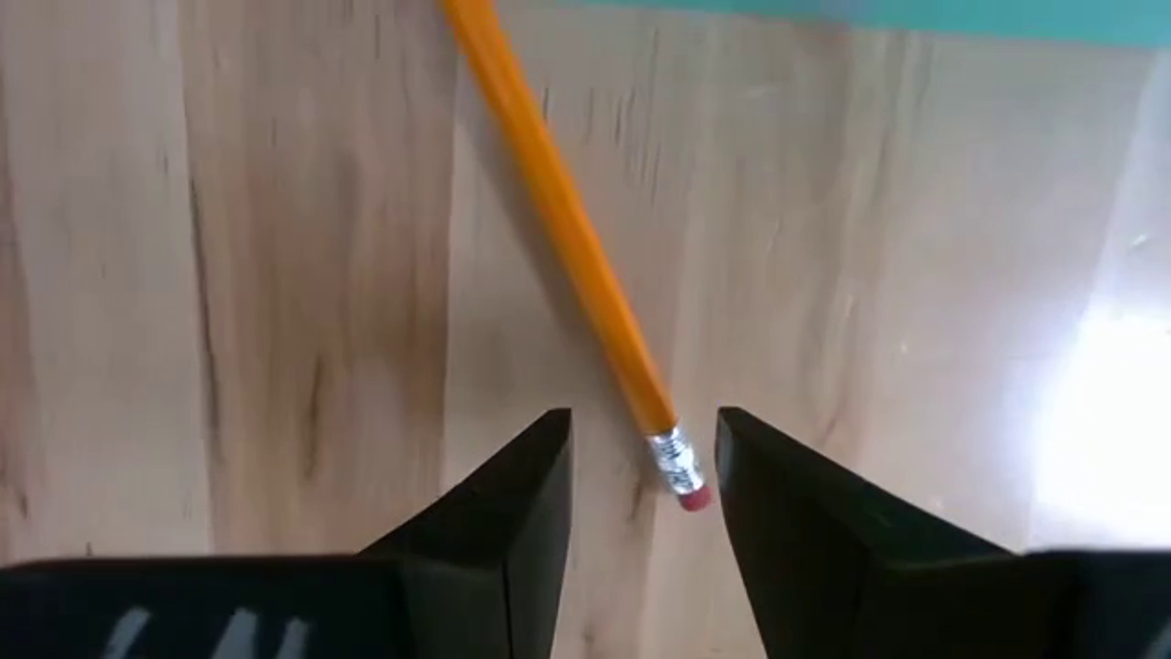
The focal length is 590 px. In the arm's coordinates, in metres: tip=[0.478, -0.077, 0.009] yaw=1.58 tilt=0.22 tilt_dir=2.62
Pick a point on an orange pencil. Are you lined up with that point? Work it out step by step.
Orange pencil: at (557, 231)
Going straight down, the gripper lands at: (648, 420)
Error right in the picture ≈ -0.018 m
Error up in the picture ≈ 0.036 m
Picture right, in the arm's axes = (cos(yaw), sin(yaw)) = (cos(1.58), sin(1.58)) = (-0.009, 1.000)
Picture up, in the arm's axes = (-sin(yaw), cos(yaw)) = (-1.000, -0.009)
Move = error right · picture right + error up · picture up = -0.018 · (-0.009, 1.000) + 0.036 · (-1.000, -0.009) = (-0.036, -0.018) m
Target = tip + move = (0.478, -0.077) + (-0.036, -0.018) = (0.442, -0.095) m
Distance to move = √((-0.036)² + (-0.018)²) = 0.040 m
Lined up (within 0.02 m)? 0.040 ≥ 0.02, so no
